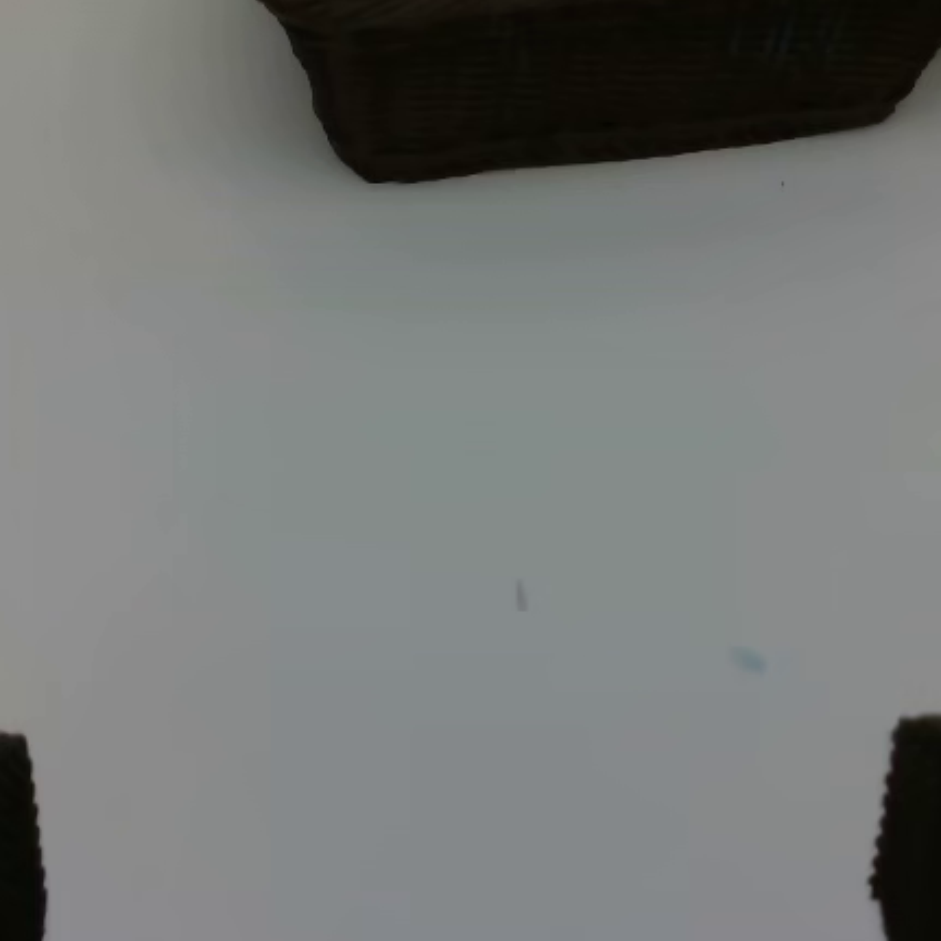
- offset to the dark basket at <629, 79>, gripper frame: right by 2.6 inches, up by 0.6 inches, forward by 13.4 inches
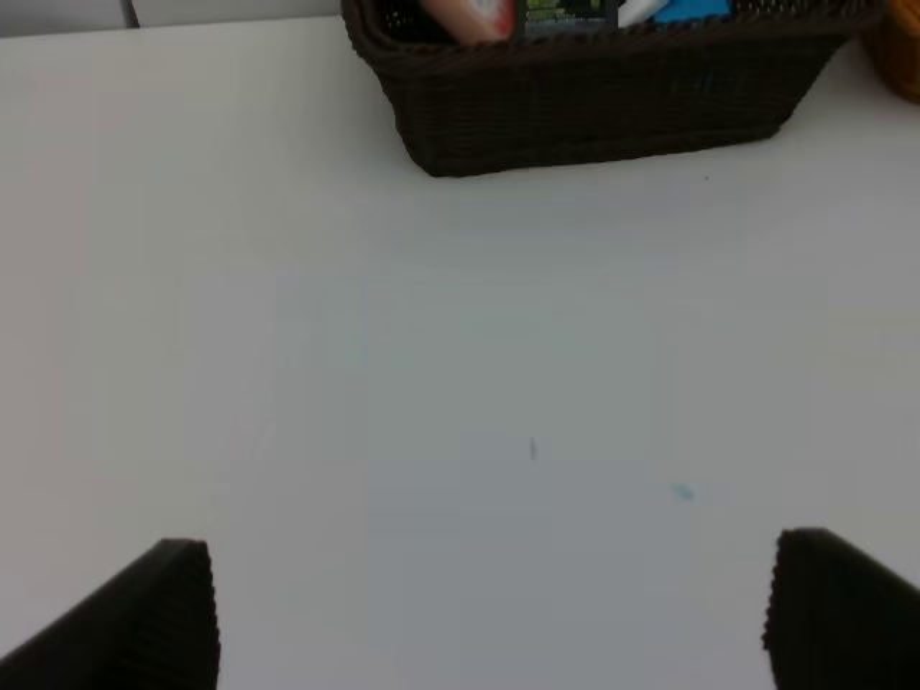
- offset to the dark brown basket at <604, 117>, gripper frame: right by 2.6 inches, up by 0.5 inches, forward by 13.3 inches
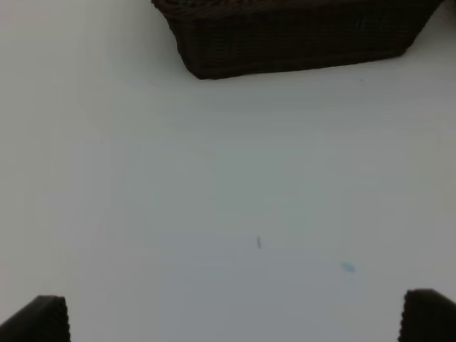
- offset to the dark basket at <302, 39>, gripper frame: right by 2.6 inches, up by 0.7 inches, forward by 13.1 inches
